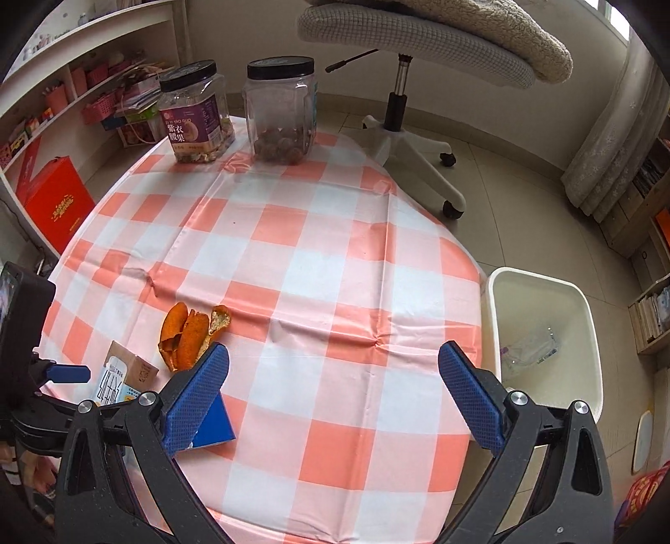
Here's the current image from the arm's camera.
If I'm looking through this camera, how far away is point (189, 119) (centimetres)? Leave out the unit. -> 29.2
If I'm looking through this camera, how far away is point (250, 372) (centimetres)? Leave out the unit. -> 20.6
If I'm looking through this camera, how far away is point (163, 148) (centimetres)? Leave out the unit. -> 40.5
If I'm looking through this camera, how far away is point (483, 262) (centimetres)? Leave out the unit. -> 62.5
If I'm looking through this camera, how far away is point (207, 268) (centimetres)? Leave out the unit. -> 26.0
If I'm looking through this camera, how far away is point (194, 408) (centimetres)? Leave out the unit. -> 7.3
